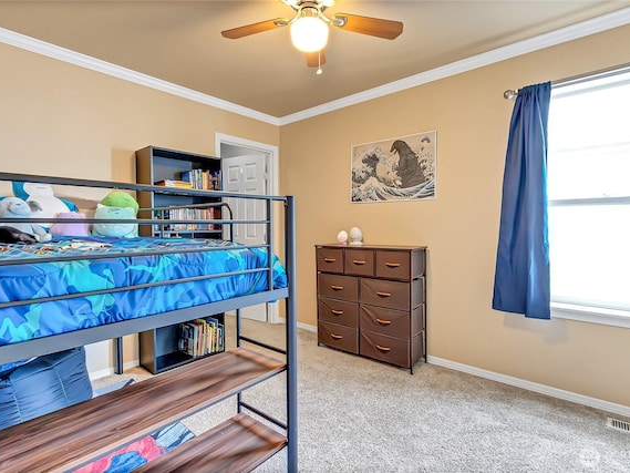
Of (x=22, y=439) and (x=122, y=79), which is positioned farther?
(x=122, y=79)

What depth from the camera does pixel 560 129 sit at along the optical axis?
2.31 m

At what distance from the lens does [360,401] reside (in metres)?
2.28

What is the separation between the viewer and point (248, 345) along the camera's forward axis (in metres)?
3.40

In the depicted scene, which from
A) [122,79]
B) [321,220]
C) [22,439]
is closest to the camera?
[22,439]

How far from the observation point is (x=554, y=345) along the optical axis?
230 cm

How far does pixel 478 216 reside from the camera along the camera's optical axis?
2.61 metres

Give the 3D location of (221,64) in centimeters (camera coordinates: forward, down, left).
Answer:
(269, -137, 74)

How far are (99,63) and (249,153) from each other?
2.19 metres

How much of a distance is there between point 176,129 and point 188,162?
0.32 m

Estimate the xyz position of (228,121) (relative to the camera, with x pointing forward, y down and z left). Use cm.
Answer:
(361, -123, 92)

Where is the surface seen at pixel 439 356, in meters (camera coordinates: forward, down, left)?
(2.86, 1.04, -1.08)

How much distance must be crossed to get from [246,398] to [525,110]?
2.82 meters

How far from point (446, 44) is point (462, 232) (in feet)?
4.62

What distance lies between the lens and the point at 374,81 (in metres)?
2.99

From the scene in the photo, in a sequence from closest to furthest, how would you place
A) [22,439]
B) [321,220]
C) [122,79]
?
[22,439], [122,79], [321,220]

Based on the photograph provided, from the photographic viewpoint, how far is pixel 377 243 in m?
3.25

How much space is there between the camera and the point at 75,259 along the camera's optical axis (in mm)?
949

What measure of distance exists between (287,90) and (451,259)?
7.11 ft

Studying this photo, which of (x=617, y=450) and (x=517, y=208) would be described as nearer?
(x=617, y=450)

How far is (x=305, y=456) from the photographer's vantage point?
176 centimetres

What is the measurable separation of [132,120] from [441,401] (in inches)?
129

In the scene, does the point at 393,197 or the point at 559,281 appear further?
the point at 393,197
